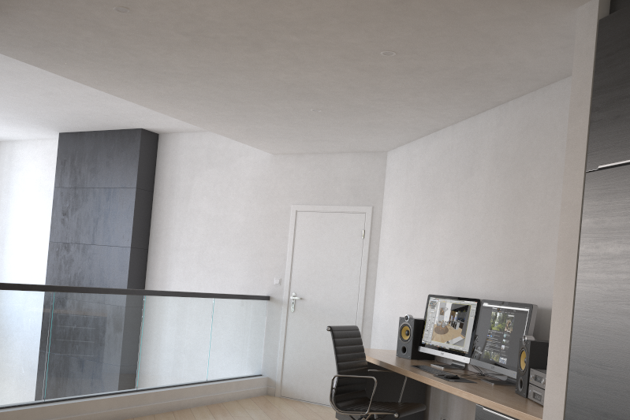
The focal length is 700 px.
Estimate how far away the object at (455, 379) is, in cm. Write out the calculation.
Edges: (435, 375), (476, 382)
Physical size ~ 27.3 cm
Apparent size = sqrt((476 - 435)**2 + (382 - 375)**2) = 42 px
Distance = focal length * physical size / apparent size = 700 * 27.3 / 42 = 455.0 cm
